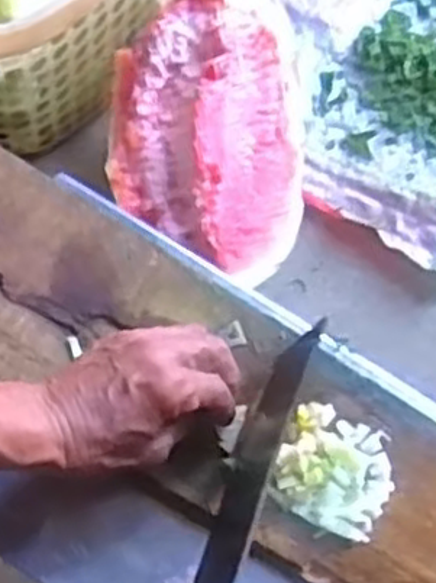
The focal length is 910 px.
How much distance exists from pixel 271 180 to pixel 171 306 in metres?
0.23

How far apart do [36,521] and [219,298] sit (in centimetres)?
20.1

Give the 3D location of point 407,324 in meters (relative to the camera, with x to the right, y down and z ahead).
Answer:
(0.179, 0.034, 0.895)

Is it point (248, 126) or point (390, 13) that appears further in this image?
point (390, 13)

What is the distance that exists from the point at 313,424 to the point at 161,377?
0.458 ft

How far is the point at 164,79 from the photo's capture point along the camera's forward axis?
2.755 ft

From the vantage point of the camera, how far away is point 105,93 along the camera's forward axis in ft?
2.93

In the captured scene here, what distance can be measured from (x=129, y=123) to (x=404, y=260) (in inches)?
11.43

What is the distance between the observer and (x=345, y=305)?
0.88 metres

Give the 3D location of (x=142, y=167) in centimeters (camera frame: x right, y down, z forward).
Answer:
(-6.8, -10.7, 82.7)

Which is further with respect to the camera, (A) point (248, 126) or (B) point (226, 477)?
(A) point (248, 126)

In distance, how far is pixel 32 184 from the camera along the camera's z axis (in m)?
0.66

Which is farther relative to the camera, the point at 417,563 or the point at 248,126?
the point at 248,126

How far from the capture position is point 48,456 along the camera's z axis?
1.627 ft

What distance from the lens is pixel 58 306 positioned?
0.63 m

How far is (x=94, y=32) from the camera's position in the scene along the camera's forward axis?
794 millimetres

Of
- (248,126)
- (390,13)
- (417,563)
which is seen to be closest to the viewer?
(417,563)

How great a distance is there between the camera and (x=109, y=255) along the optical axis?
643 mm

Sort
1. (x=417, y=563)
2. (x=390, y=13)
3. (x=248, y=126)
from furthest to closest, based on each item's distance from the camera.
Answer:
1. (x=390, y=13)
2. (x=248, y=126)
3. (x=417, y=563)

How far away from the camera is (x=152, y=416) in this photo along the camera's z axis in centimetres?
51.5

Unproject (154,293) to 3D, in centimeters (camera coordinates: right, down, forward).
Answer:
(-4.5, 0.2, 63.7)

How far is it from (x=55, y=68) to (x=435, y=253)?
385 mm

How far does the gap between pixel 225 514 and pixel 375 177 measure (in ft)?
1.48
